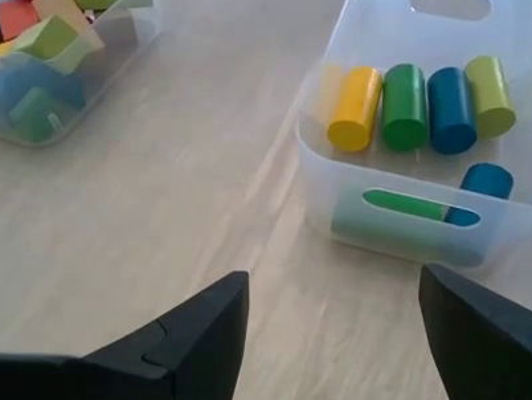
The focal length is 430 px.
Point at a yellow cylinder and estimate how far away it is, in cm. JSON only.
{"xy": [354, 118], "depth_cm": 28.4}
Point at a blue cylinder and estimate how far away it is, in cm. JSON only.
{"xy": [449, 88], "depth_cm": 29.9}
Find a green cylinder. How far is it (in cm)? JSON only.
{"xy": [404, 88], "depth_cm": 29.9}
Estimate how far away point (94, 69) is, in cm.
32.9
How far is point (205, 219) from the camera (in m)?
0.28
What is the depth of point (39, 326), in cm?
24.0
